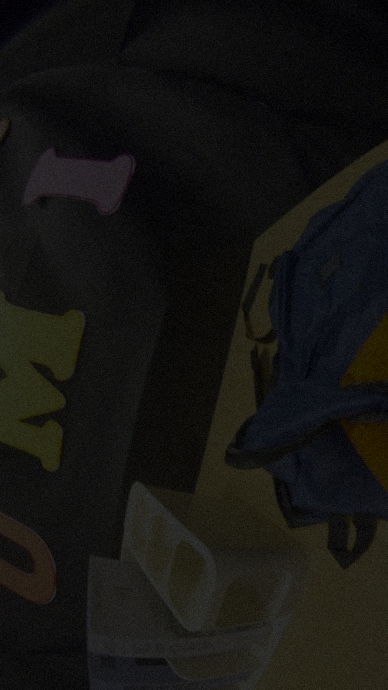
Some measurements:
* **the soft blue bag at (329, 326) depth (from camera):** 12.5 inches
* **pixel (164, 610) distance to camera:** 10.8 inches
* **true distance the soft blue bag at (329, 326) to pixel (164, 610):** 17.0 inches
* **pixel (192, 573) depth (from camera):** 12.0 inches
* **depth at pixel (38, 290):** 22.8 inches
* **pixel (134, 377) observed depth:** 24.4 inches
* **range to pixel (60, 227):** 22.7 inches
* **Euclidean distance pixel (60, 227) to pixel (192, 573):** 27.6 inches
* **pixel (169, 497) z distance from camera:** 15.1 inches
